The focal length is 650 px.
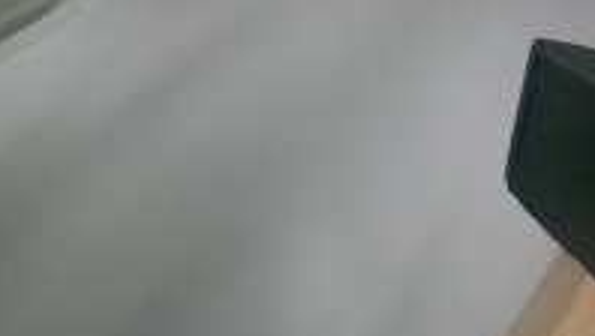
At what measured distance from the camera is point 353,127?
0.165 m

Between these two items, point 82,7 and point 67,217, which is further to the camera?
point 82,7

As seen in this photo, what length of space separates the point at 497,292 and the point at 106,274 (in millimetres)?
81

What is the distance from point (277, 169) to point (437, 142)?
0.041 meters

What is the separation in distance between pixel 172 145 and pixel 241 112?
0.020m

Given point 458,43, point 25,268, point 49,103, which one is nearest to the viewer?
point 25,268

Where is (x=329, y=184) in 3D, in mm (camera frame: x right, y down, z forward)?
(7, 3, 154)

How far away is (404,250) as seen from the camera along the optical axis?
148 mm

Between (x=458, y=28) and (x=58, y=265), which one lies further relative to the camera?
(x=458, y=28)

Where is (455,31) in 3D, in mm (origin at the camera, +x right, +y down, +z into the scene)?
(44, -39, 191)

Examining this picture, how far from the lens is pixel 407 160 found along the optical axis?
6.36 inches

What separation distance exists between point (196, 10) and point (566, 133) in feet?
0.375

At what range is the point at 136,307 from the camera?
129 mm

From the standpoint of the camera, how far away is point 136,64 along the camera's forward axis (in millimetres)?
164

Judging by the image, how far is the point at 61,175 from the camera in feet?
0.466

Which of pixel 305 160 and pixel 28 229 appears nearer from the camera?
pixel 28 229

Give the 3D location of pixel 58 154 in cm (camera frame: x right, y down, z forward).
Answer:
(-5.5, -0.3, 14.5)

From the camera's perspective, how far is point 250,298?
0.135m

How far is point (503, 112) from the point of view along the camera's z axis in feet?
0.577

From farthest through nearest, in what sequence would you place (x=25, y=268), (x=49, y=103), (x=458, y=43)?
(x=458, y=43) > (x=49, y=103) > (x=25, y=268)

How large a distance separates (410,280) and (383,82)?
5.5cm

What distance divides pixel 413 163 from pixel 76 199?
7.9 centimetres

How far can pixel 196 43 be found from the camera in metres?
0.171
